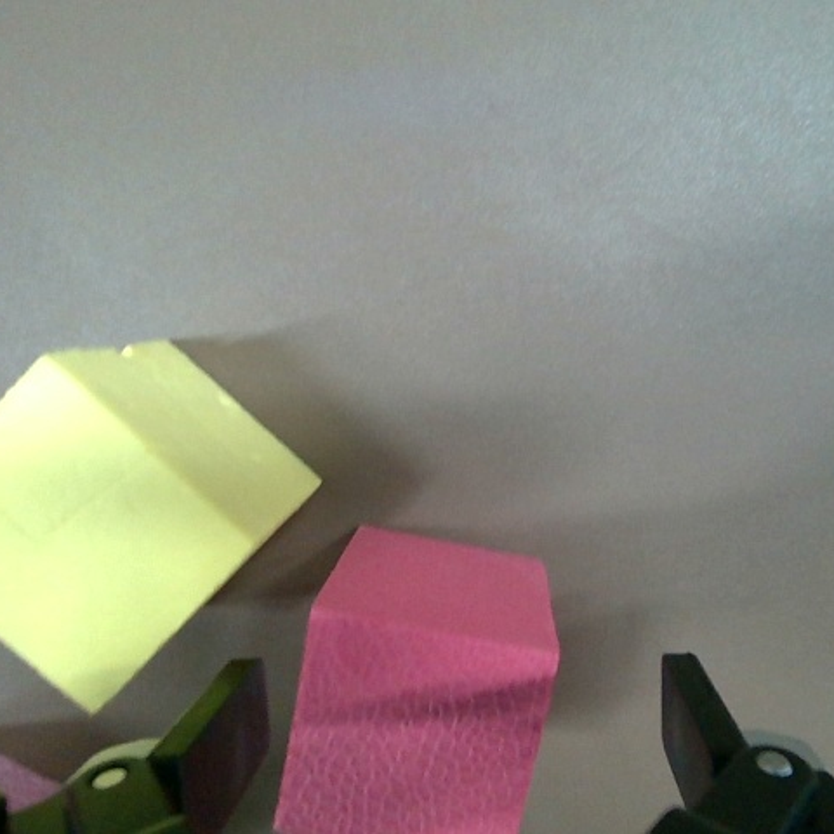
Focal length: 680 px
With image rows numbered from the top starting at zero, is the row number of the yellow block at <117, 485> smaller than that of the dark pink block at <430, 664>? yes
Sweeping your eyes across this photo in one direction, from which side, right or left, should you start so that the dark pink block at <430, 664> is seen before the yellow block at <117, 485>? right
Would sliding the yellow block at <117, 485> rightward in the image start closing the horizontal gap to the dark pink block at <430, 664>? yes
